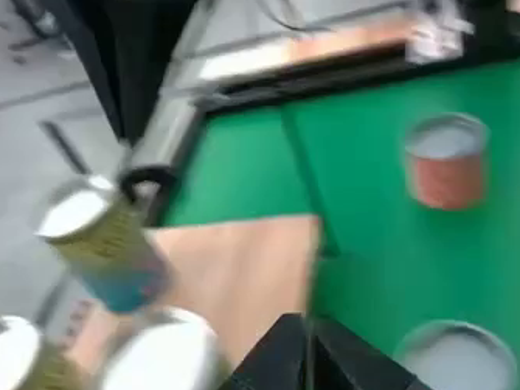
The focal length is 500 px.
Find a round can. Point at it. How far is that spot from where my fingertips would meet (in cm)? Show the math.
Where the fingertips would meet: at (307, 334), depth ≈ 11.0 cm
Round can: at (92, 224), depth ≈ 35.6 cm
Ahead = object depth − fingertip depth = 35.6 − 11.0 = 24.6 cm
Right of the fingertips ≈ -12.9 cm
Down from the fingertips ≈ -3.5 cm
Straight-line distance = √(ahead² + right² + down²) = √(24.6² + (-12.9)² + (-3.5)²) = 28.0 cm
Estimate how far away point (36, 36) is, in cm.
412.8
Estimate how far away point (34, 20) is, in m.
3.937
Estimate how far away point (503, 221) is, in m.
0.411
